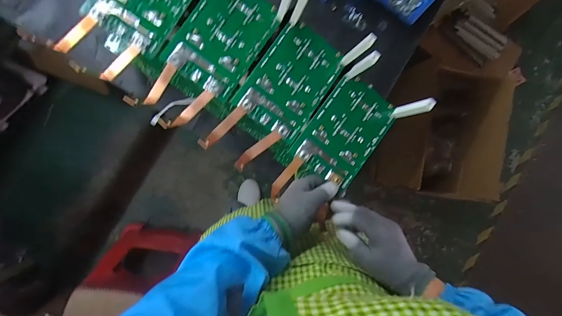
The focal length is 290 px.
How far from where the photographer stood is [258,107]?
0.437 metres

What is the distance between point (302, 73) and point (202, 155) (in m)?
0.875

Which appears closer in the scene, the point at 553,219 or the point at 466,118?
the point at 466,118

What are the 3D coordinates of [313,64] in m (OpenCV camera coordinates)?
(0.051, -0.147, 0.448)

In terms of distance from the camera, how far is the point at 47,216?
119.7 cm

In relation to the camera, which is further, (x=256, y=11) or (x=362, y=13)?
(x=362, y=13)

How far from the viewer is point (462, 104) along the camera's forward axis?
1.152 m

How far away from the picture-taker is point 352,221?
0.412m

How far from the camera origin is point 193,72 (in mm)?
422

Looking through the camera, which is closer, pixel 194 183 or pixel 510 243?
pixel 194 183

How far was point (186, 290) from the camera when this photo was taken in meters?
0.311

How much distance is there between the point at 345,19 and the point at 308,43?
206 millimetres

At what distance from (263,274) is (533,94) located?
1.798m

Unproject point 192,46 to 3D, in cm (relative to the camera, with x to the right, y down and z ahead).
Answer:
(-13.0, -16.3, 41.9)

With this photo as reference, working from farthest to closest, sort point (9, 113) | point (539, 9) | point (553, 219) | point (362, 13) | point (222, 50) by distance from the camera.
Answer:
point (553, 219) > point (539, 9) > point (9, 113) > point (362, 13) > point (222, 50)

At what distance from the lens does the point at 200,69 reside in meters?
0.423

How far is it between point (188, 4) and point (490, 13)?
1498 millimetres

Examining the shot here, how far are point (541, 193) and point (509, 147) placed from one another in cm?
46.0

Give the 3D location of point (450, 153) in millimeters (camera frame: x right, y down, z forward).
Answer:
(710, -18, 1200)

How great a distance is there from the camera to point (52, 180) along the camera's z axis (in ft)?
3.860

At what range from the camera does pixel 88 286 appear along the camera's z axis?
758mm

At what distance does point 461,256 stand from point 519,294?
887mm

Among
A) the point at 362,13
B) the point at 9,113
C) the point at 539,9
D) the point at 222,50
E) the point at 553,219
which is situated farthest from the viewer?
the point at 553,219
